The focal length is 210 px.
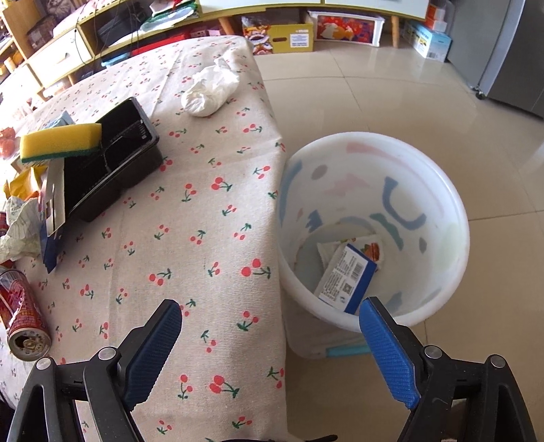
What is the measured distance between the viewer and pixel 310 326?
32.5 cm

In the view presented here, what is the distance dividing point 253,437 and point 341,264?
23.7cm

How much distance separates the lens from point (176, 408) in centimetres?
12.3

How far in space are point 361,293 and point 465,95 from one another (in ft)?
3.633

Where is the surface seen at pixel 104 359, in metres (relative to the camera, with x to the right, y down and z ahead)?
(-0.057, 0.045, 0.061)

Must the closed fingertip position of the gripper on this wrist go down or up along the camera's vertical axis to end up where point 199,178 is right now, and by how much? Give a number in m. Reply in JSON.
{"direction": "up", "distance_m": 0.078}

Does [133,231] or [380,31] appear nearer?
[133,231]

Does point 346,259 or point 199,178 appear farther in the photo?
point 346,259

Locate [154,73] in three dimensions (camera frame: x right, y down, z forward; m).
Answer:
(-0.180, -0.234, 0.295)

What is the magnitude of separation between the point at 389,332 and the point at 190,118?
0.264m

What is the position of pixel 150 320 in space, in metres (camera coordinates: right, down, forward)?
(-0.049, 0.038, 0.087)

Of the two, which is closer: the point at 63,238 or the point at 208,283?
the point at 208,283

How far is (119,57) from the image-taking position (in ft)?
2.526

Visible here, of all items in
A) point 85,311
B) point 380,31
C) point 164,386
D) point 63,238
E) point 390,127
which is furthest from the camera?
point 380,31

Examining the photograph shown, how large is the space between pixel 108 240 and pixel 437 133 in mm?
872

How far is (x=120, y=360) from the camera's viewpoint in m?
0.062

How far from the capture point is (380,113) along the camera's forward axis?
2.191 ft

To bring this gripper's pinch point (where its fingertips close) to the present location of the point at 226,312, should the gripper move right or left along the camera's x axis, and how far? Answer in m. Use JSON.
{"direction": "left", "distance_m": 0.029}

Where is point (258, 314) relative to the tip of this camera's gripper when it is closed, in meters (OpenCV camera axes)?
(-0.009, 0.016, 0.013)

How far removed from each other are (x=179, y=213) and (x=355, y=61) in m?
0.996

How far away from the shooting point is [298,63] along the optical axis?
80.4cm

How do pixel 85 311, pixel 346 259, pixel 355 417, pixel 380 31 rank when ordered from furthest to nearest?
1. pixel 380 31
2. pixel 355 417
3. pixel 346 259
4. pixel 85 311

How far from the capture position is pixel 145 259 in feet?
0.579

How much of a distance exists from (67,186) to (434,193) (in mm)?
373

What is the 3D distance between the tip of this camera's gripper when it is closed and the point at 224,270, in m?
0.043

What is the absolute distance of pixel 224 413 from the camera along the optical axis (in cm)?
12.0

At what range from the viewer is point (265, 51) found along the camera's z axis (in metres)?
0.833
